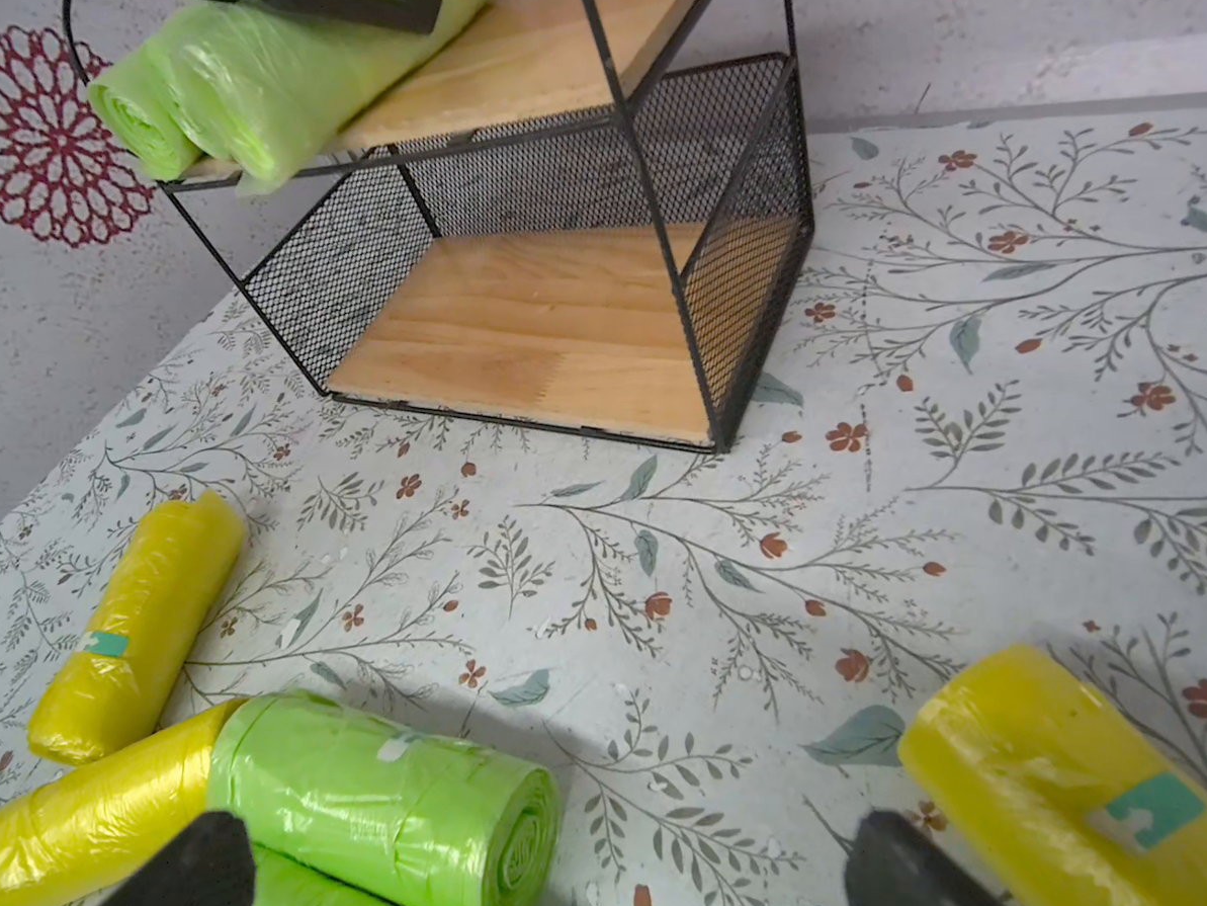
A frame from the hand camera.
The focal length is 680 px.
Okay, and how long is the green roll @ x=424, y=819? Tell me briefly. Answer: At its longest, the green roll @ x=424, y=819 measures roughly 13.6 cm.
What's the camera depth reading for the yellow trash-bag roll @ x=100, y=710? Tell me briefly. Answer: In this image, the depth of the yellow trash-bag roll @ x=100, y=710 is roughly 32.5 cm.
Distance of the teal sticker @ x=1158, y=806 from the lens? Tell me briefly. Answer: The estimated depth of the teal sticker @ x=1158, y=806 from the camera is 15.7 cm.
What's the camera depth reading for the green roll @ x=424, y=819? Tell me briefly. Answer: In camera coordinates, the green roll @ x=424, y=819 has a depth of 21.9 cm.
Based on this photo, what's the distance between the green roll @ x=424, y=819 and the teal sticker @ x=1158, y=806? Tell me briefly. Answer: Measured point to point, the green roll @ x=424, y=819 and the teal sticker @ x=1158, y=806 are 19.5 cm apart.
